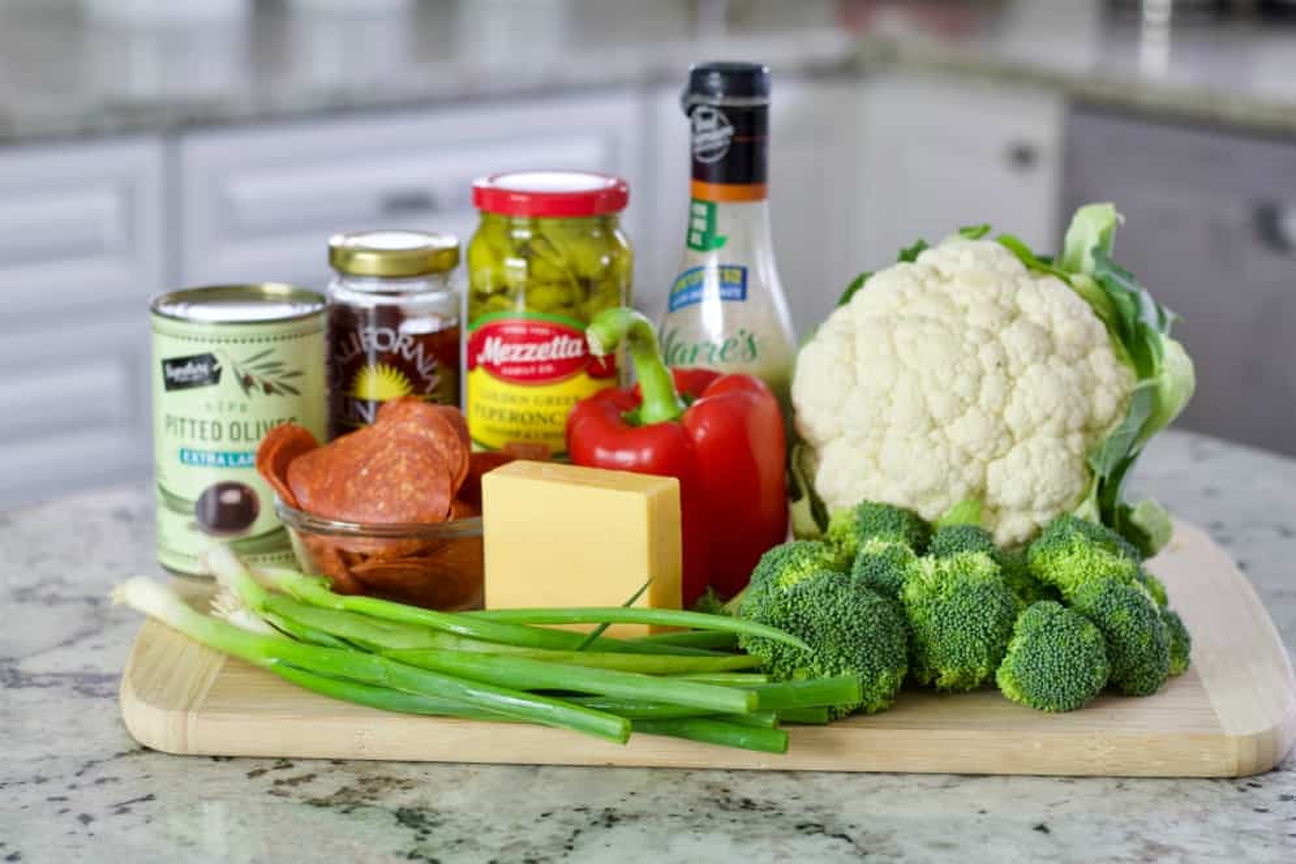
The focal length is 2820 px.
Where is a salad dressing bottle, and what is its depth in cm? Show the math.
Pixel: (729, 237)
Edges: (726, 63), (732, 370)
Apparent size = sqrt((732 - 726)^2 + (370 - 63)^2) = 307 px
Physical size ≈ 13.4 cm
Depth = focal length * physical size / apparent size = 2820 * 13.4 / 307 = 123.1 cm
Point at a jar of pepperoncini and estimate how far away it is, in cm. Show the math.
Pixel: (540, 304)
Edges: (514, 452), (563, 171)
Apparent size = sqrt((563 - 514)^2 + (452 - 171)^2) = 285 px
Physical size ≈ 12.0 cm
Depth = focal length * physical size / apparent size = 2820 * 12.0 / 285 = 118.7 cm
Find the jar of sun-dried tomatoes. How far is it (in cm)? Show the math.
Pixel: (390, 322)
Edges: (372, 421), (406, 231)
Apparent size = sqrt((406 - 372)^2 + (421 - 231)^2) = 193 px
Physical size ≈ 8.1 cm
Depth = focal length * physical size / apparent size = 2820 * 8.1 / 193 = 118.4 cm
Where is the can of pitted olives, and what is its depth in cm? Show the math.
Pixel: (230, 412)
Edges: (201, 574), (253, 284)
Apparent size = sqrt((253 - 201)^2 + (574 - 284)^2) = 295 px
Physical size ≈ 12.1 cm
Depth = focal length * physical size / apparent size = 2820 * 12.1 / 295 = 115.7 cm
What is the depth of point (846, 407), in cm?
119.7
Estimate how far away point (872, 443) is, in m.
1.19
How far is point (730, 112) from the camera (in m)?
1.18
